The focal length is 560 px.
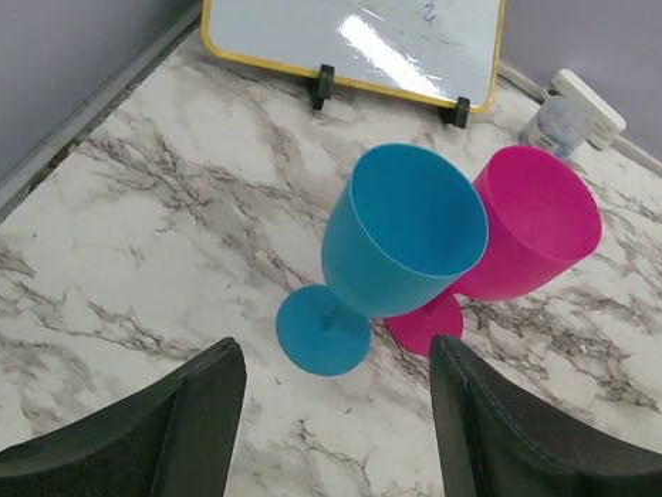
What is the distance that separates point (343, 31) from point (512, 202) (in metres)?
0.260

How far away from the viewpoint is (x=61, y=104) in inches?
18.69

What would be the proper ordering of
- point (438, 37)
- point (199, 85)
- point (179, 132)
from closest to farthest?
1. point (179, 132)
2. point (199, 85)
3. point (438, 37)

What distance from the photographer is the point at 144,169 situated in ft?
1.469

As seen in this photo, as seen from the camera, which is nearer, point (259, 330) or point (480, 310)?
point (259, 330)

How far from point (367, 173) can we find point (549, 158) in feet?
0.413

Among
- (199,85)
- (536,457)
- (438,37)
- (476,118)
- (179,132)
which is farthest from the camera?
(476,118)

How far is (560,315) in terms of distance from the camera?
50.4cm

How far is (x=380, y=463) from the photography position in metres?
0.382

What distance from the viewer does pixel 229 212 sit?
1.484ft

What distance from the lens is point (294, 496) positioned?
1.163 ft

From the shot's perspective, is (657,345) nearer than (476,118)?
Yes

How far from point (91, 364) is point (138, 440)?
31.0 centimetres

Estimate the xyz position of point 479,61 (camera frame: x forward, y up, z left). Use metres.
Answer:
(0.575, 0.192, -0.153)

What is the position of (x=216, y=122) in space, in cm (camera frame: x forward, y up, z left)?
(49.6, 10.9, 9.9)

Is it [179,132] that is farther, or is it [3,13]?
[179,132]

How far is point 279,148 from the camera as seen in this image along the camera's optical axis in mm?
502

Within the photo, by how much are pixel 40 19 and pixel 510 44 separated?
20.07 inches

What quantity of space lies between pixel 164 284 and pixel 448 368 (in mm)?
319

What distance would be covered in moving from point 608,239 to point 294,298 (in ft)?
1.195

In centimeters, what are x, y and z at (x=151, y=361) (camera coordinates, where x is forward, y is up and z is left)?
(37.3, -7.5, 11.9)

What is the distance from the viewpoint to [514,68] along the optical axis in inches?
27.25

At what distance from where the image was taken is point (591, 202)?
339mm
